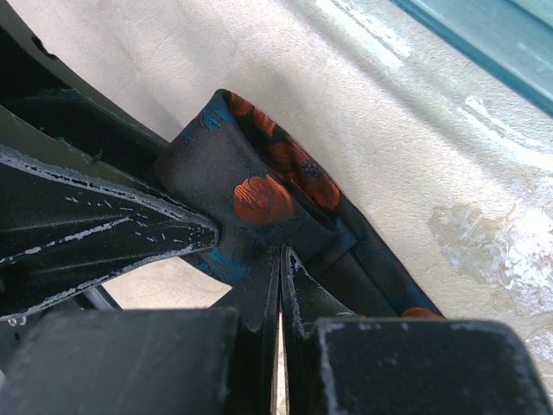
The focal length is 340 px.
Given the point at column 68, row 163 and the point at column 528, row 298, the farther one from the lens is the point at column 528, row 298.
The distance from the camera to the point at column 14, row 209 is 9.8 cm.
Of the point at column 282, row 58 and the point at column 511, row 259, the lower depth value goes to the point at column 511, row 259.
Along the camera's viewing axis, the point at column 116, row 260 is 12.5 cm out.
